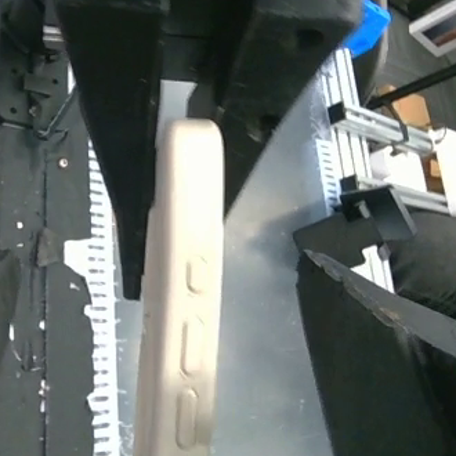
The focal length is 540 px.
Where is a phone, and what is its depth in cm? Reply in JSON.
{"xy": [180, 339], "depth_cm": 10.9}
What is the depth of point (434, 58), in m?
3.129
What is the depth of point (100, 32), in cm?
10.7
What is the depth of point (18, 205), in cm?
46.9
